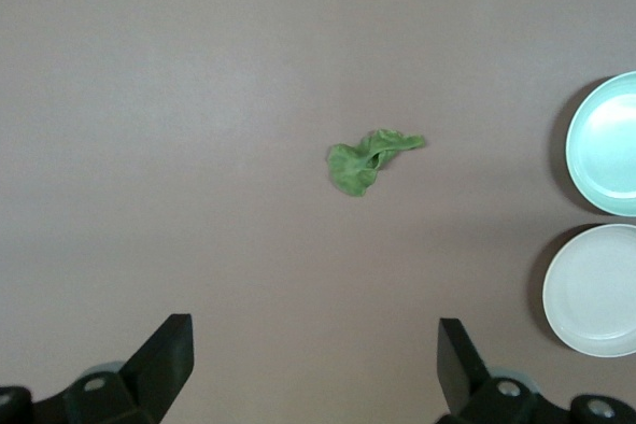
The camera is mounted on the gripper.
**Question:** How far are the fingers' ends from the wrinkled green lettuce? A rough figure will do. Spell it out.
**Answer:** four hundred twenty-six millimetres

